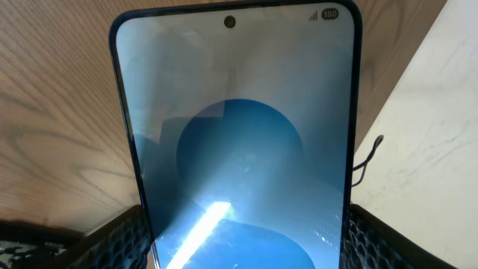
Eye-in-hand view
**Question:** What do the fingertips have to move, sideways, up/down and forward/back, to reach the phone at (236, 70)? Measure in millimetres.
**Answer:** Should be 0 mm left, 57 mm up and 3 mm forward.

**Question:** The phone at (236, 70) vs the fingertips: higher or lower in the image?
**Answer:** In the image, the phone at (236, 70) appears higher than the fingertips.

